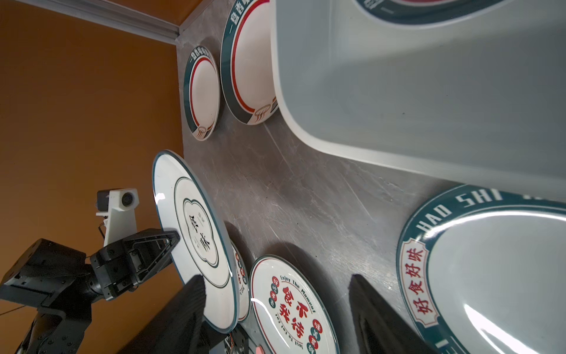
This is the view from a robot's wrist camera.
Question: In the photo, does the similar plate located at [203, 255] lie right or left of the lettered plate located at [482, 248]?
Answer: left

Question: Is a 200 millimetres forward movement of the gripper going to undershoot the similar plate located at [203, 255] with the fingertips?
Answer: no

Question: With the similar plate located at [203, 255] as the destination, does the lettered plate located at [482, 248] travel closer to the camera or farther from the camera?
Answer: farther

